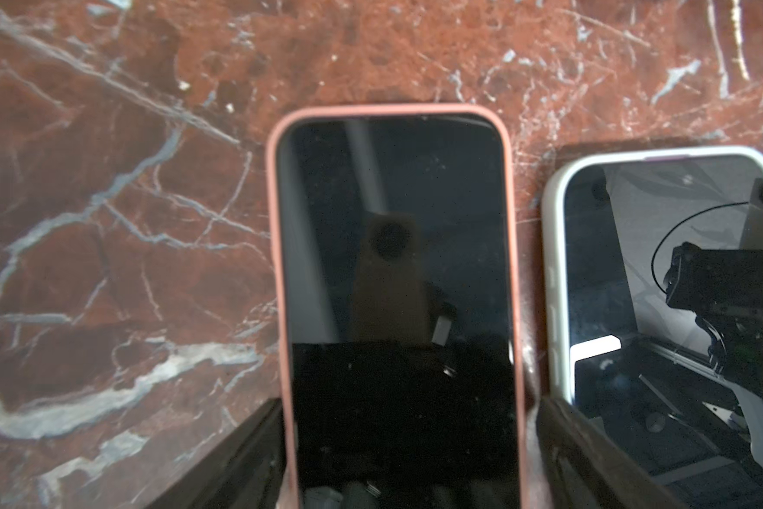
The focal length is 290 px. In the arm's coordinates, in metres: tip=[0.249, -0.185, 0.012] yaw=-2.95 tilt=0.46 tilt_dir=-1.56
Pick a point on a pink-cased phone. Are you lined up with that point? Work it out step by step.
Pink-cased phone: at (362, 110)
Where the gripper would land: (414, 412)
Offset right in the picture ≈ -0.016 m
Offset up in the picture ≈ 0.093 m
Picture right, in the arm's axes = (cos(yaw), sin(yaw)) = (cos(-2.95), sin(-2.95)) = (-0.982, -0.190)
Picture up, in the arm's axes = (-sin(yaw), cos(yaw)) = (0.190, -0.982)
Move = offset right × picture right + offset up × picture up = -0.016 × (-0.982, -0.190) + 0.093 × (0.190, -0.982) = (0.033, -0.088) m
Goal = tip + move = (0.249, -0.185) + (0.033, -0.088) = (0.282, -0.273) m
Length of the move = √(0.033² + (-0.088)²) = 0.094 m
Lined up (within 0.02 m)? 0.094 ≥ 0.02, so no
